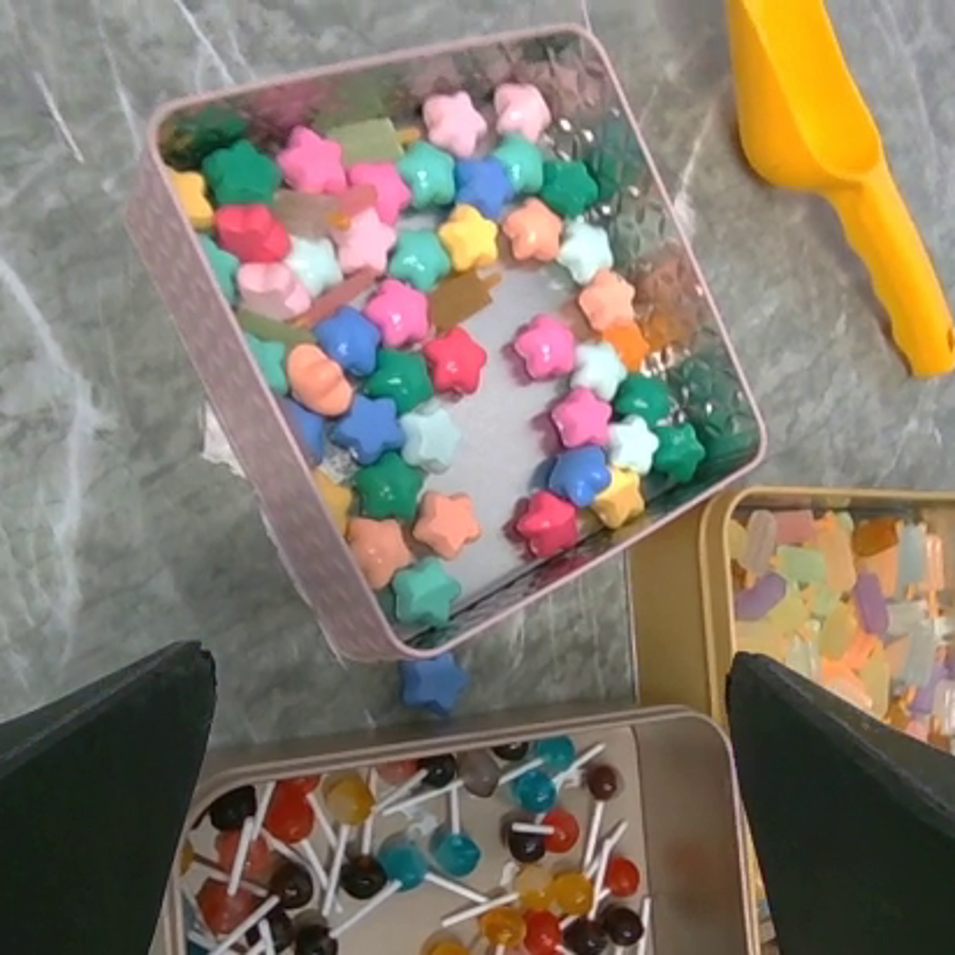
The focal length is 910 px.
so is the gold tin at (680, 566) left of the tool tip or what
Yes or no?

No

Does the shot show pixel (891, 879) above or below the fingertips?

Below

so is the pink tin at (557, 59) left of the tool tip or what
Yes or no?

No

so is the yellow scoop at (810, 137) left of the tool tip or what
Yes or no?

No

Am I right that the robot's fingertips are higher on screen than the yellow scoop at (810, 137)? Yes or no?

No

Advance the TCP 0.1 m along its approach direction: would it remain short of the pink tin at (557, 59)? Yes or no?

Yes

